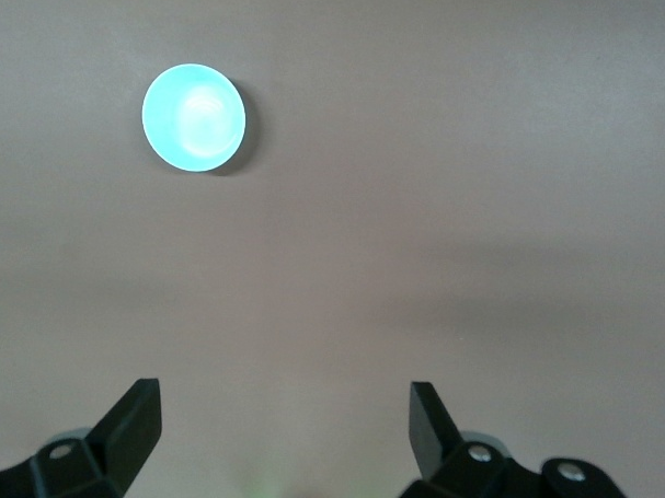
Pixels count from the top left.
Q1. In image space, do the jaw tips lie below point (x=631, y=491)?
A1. No.

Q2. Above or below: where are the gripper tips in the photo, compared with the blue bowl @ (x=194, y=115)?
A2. Below.

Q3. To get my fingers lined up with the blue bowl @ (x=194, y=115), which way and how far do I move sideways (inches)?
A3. Left: 5.3 in.

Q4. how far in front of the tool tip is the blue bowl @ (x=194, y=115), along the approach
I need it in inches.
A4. 14.7 in.

